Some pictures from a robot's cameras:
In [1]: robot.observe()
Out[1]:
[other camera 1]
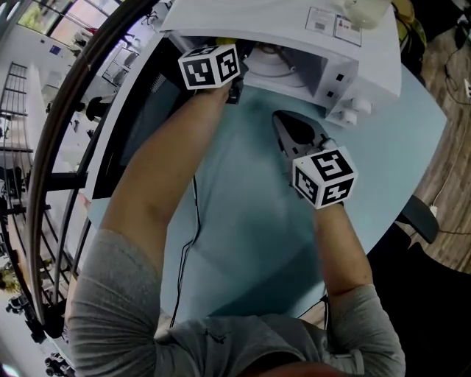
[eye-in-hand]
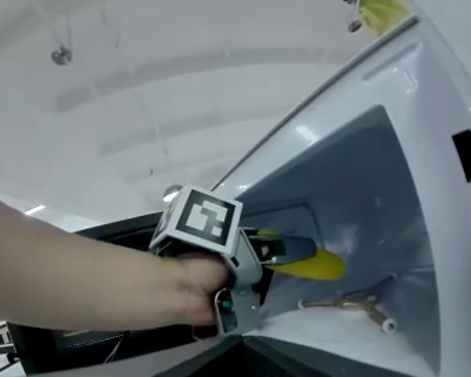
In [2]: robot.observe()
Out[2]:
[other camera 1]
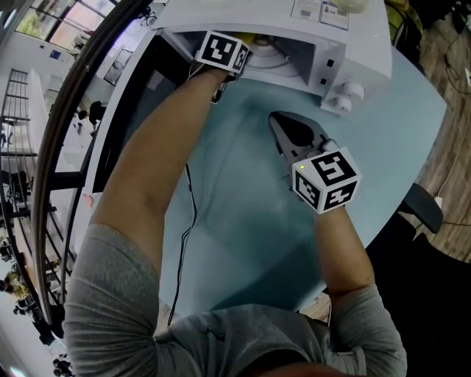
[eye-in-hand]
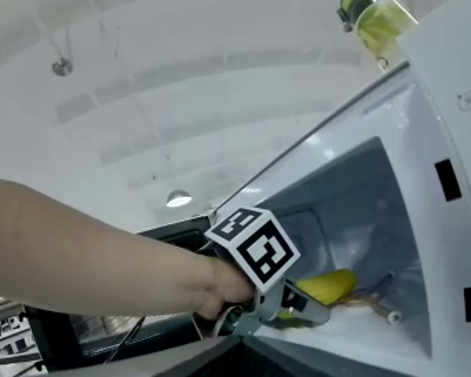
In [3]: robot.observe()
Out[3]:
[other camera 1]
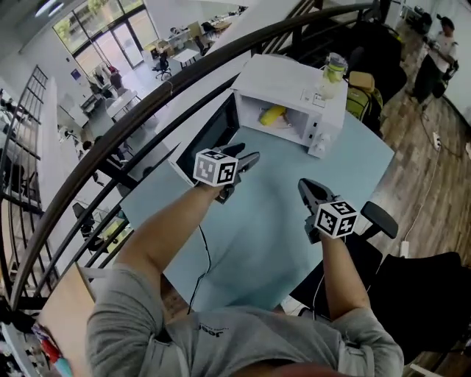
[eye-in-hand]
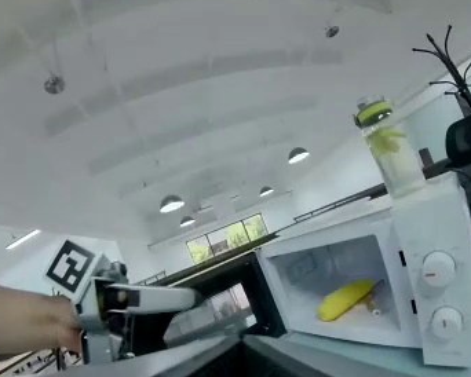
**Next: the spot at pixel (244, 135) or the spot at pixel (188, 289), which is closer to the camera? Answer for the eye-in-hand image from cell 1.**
the spot at pixel (188, 289)

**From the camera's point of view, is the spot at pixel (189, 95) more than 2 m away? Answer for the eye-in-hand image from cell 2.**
yes

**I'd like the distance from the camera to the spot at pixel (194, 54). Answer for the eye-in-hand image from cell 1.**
2.82 m

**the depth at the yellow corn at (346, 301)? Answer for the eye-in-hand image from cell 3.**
0.36 m

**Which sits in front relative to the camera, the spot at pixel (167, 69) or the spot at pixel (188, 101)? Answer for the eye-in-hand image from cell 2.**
the spot at pixel (167, 69)

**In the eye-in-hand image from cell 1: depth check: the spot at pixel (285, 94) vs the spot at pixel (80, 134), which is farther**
the spot at pixel (285, 94)

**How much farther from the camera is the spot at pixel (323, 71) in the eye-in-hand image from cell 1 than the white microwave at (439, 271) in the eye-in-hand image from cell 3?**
3.46 m

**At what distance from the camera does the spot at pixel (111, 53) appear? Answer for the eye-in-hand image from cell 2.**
2.29 m

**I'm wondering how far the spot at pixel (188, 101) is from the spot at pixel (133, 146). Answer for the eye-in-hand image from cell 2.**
1.45 m

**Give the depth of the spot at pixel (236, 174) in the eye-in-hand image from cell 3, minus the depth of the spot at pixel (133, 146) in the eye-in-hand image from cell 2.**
2.53 m

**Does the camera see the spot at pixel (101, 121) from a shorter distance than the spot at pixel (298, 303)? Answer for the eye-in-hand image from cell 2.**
no

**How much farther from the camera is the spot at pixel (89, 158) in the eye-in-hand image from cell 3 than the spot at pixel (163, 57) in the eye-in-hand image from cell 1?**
0.87 m

